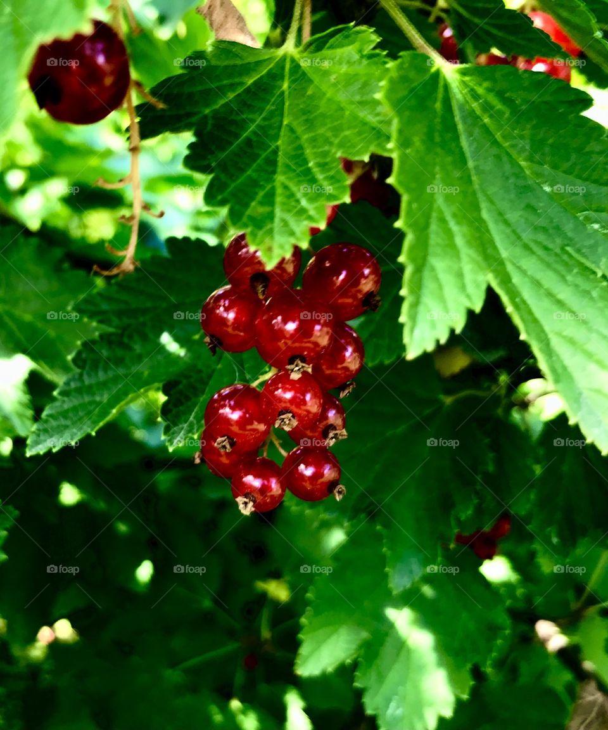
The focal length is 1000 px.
- depth reading for the fruit bunch near x=292, y=372 (cm): 12.8
- dist the fruit bunch near x=292, y=372 to point x=571, y=126 (cm): 4.6
- which farther point x=67, y=423 vs point x=218, y=151: point x=67, y=423
- depth to point x=482, y=620 (cm): 17.6
- point x=571, y=126 distance from lens (cm): 12.2
- dist point x=218, y=151 to point x=67, y=423 (cm): 4.9
